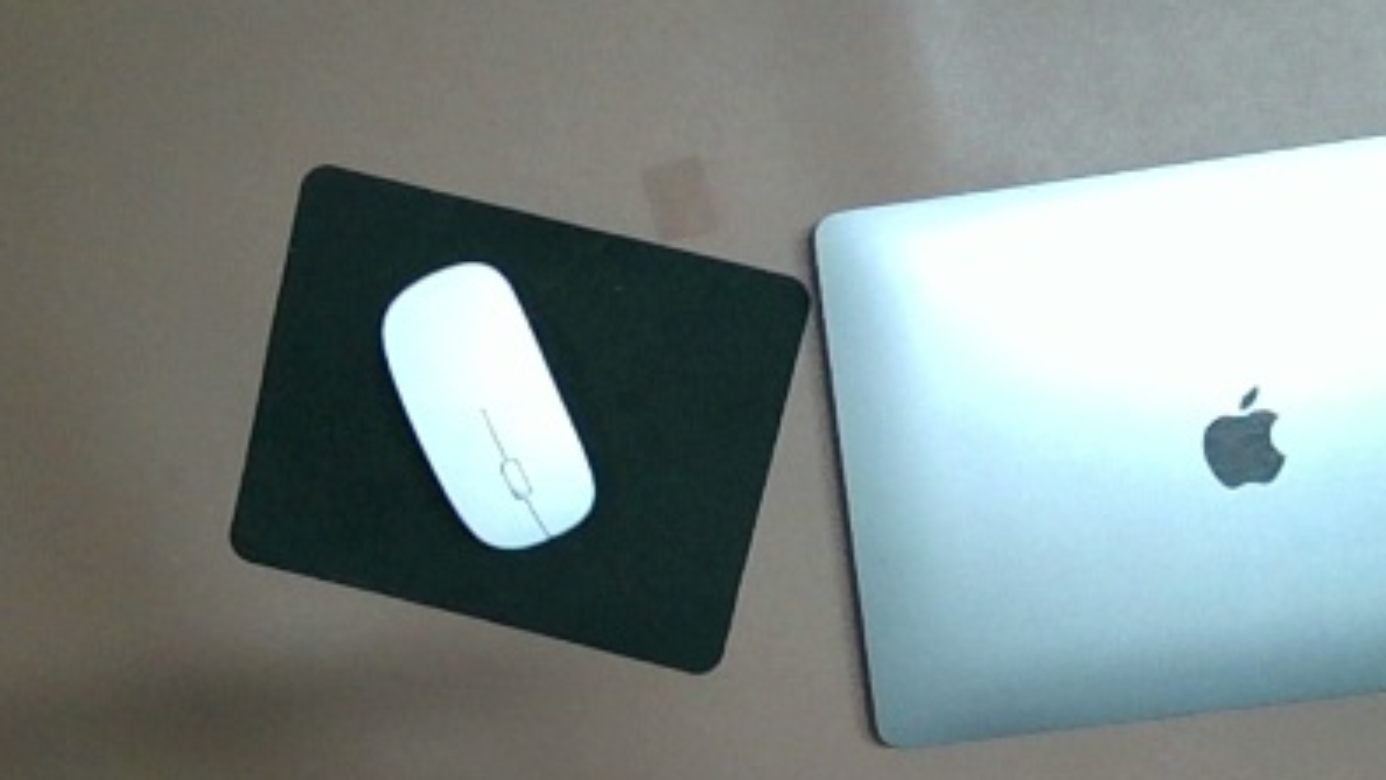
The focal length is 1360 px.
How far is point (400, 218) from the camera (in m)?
0.53
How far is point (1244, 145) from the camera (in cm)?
51.1
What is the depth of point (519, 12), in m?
0.52
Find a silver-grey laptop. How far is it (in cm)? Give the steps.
Location: (1265, 428)
Edges: (1216, 161), (1283, 699)
Span in the image = √((1283 - 1216)² + (699 - 161)²) = 542 px
True span ≈ 20.8 cm
Depth = focal length × true span / span in the image = 1360 × 20.8 / 542 = 52.2 cm
